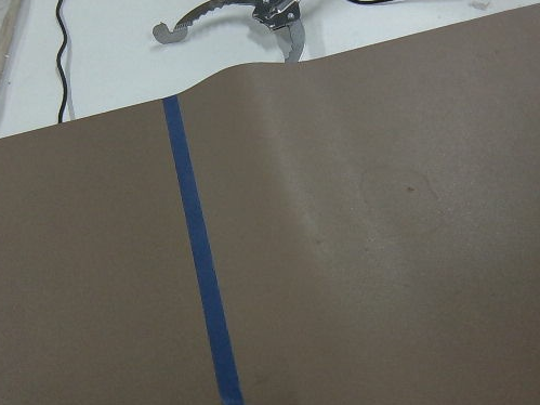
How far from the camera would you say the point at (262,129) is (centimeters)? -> In this image, the depth of the point at (262,129) is roughly 31.3 cm.
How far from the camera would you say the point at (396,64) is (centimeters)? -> In this image, the depth of the point at (396,64) is roughly 33.2 cm.
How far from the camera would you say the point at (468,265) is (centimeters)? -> In this image, the depth of the point at (468,265) is roughly 25.4 cm.
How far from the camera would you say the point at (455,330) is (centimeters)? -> In this image, the depth of the point at (455,330) is roughly 23.7 cm.
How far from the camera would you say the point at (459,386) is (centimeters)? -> In this image, the depth of the point at (459,386) is roughly 22.4 cm.
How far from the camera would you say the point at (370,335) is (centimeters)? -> In this image, the depth of the point at (370,335) is roughly 24.0 cm.
